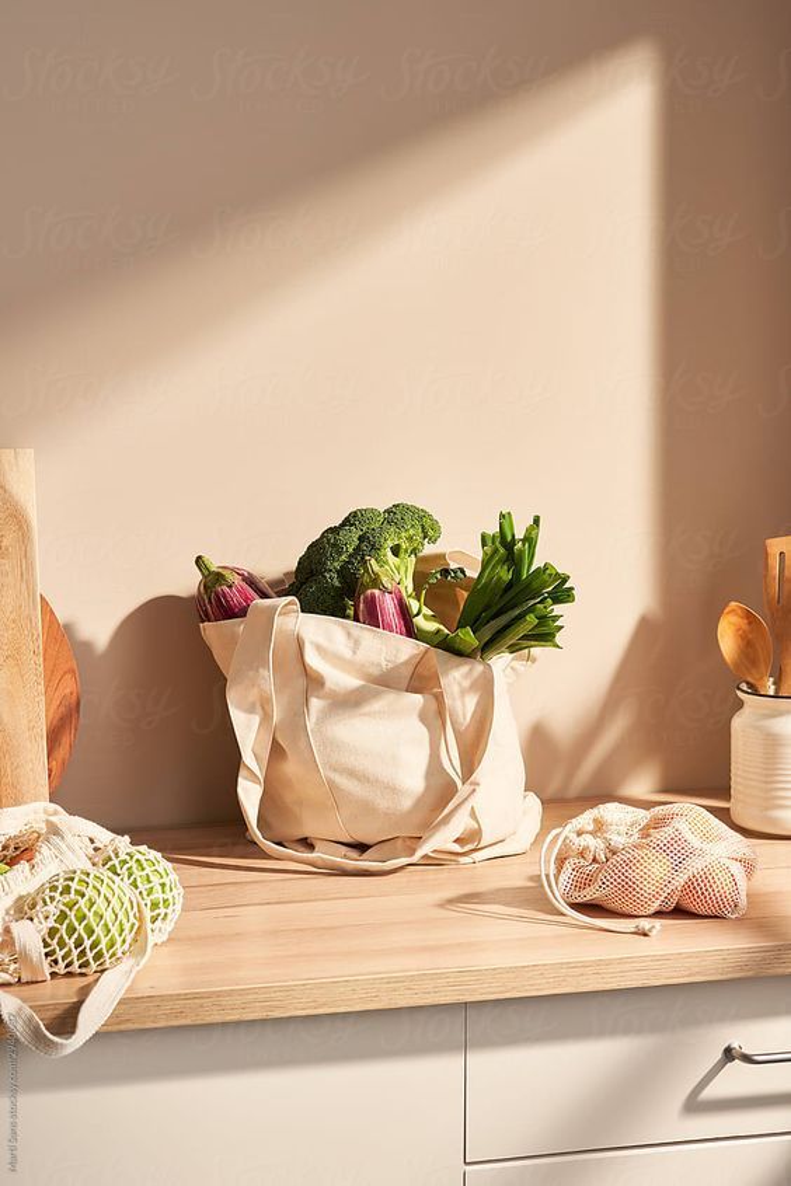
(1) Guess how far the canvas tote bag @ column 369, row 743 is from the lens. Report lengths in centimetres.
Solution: 191.5
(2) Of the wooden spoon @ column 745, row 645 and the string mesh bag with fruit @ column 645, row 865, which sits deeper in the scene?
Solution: wooden spoon
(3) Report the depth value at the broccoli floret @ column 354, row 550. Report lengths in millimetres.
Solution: 1969
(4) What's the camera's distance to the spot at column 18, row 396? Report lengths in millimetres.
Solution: 2039
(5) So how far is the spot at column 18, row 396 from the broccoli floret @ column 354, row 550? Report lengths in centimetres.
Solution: 40.9
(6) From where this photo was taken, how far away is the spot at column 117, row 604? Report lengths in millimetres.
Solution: 2088
